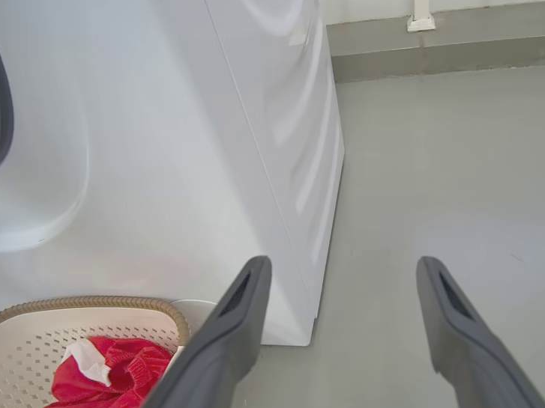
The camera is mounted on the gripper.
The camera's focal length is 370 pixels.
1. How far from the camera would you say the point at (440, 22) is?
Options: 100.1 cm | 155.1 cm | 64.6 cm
100.1 cm
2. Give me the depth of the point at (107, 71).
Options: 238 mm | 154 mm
238 mm
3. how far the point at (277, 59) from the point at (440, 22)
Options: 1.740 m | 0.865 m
0.865 m
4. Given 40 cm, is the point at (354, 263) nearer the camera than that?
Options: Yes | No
No
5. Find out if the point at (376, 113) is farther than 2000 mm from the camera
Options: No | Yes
No
